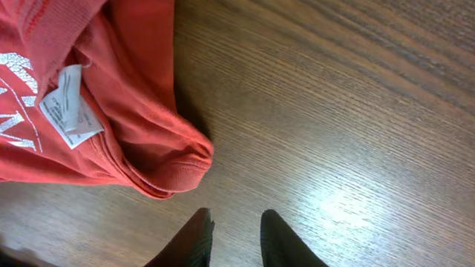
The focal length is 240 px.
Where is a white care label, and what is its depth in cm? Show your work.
Location: (68, 107)
Opposite edges: (58, 78), (80, 143)
Span in pixels = sqrt((80 - 58)^2 + (143 - 78)^2) = 69 px
Physical span: about 4.3 cm
Depth = focal length * physical span / span in pixels = 240 * 4.3 / 69 = 15.0 cm
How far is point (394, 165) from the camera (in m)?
0.171
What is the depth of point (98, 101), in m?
0.160
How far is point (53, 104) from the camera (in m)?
0.154
